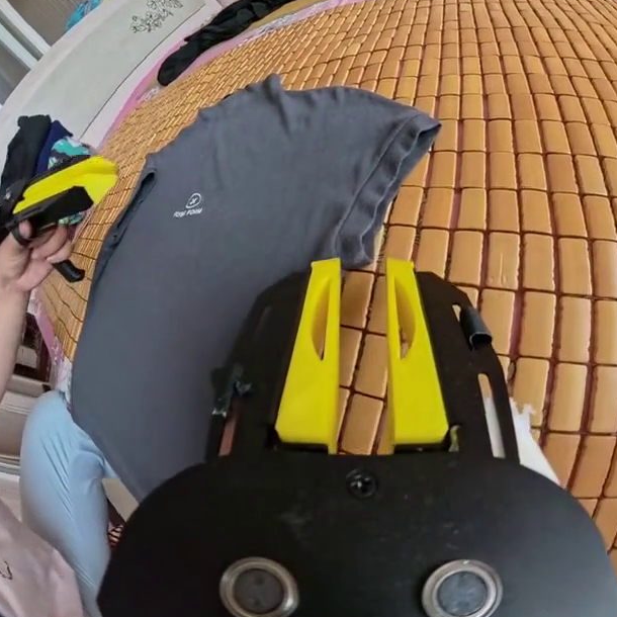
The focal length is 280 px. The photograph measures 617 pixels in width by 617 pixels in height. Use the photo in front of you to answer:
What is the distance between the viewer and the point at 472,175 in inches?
6.41

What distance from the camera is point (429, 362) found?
0.237 feet

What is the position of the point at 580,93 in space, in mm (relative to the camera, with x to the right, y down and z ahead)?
(229, -179, 118)

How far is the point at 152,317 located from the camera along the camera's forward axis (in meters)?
0.295

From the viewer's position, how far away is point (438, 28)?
0.217m

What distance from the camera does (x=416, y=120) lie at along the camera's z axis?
18.5cm

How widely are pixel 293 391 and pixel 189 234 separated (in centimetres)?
28.2

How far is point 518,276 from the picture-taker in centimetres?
13.2

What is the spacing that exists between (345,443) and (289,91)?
1.247 feet

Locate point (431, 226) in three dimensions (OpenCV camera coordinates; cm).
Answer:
(8.0, -5.3, 16.9)

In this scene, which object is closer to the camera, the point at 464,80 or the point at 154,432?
the point at 464,80

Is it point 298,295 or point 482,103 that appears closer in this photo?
point 298,295

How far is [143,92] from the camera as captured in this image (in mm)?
903

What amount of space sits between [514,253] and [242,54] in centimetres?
70.4

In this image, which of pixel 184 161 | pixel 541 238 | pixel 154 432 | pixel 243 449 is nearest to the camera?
pixel 243 449

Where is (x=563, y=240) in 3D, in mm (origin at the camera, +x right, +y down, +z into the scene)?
(151, -36, 120)

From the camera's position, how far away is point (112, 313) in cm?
35.4

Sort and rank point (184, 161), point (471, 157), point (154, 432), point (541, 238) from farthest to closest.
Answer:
point (184, 161) → point (154, 432) → point (471, 157) → point (541, 238)

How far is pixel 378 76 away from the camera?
237 millimetres

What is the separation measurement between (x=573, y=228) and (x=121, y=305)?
469 millimetres

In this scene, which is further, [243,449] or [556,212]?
[556,212]

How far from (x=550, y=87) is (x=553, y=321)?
0.217 metres

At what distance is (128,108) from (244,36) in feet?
2.289
